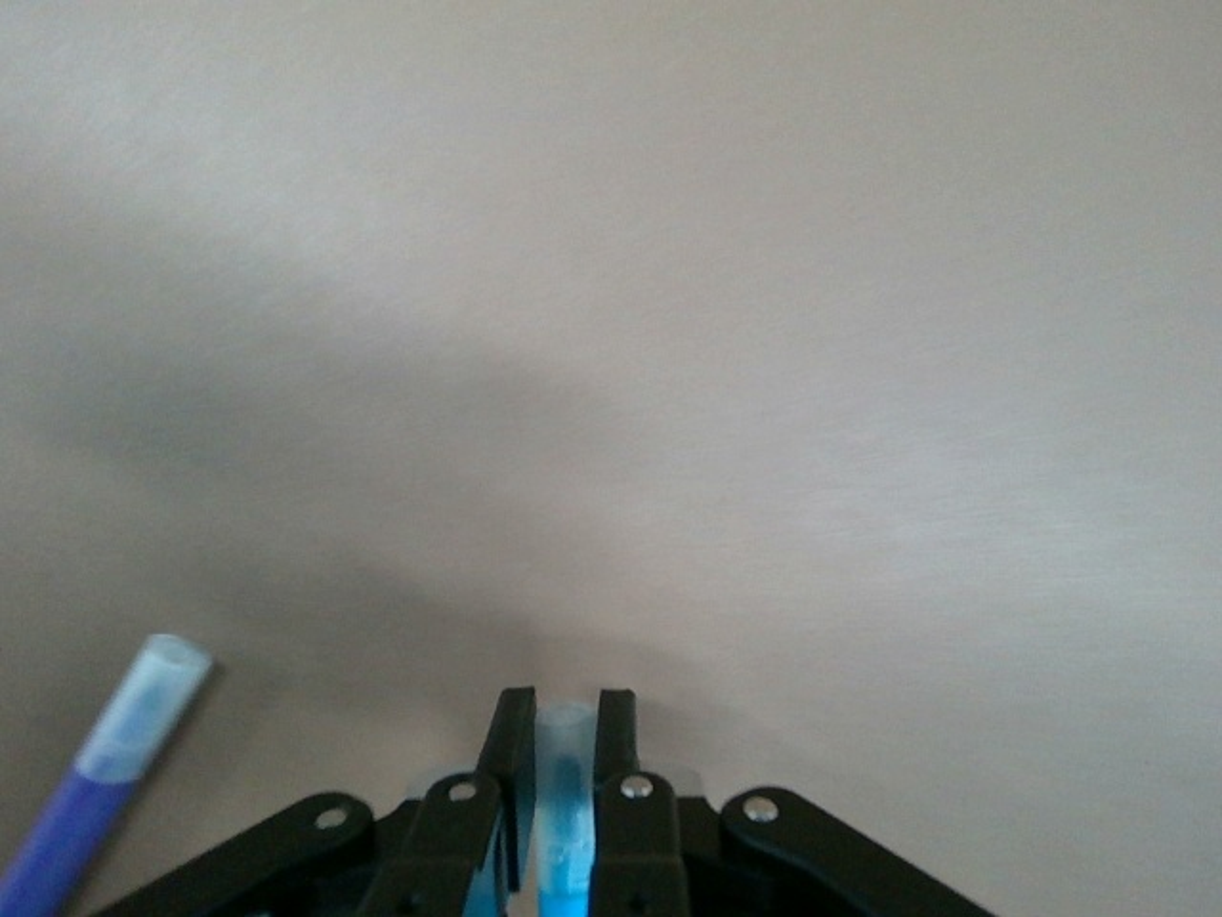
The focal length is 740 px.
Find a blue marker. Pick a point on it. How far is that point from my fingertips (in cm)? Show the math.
Where the fingertips would meet: pixel (567, 730), depth ≈ 16.4 cm
Blue marker: pixel (167, 673), depth ≈ 18.3 cm
Ahead = object depth - fingertip depth = 18.3 - 16.4 = 1.9 cm
Right of the fingertips ≈ -10.2 cm
Down from the fingertips ≈ -0.7 cm
Straight-line distance = sqrt(ahead^2 + right^2 + down^2) = sqrt(1.9^2 + (-10.2)^2 + (-0.7)^2) = 10.4 cm
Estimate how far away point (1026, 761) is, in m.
0.19
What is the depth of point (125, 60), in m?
0.19
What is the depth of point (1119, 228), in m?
0.18
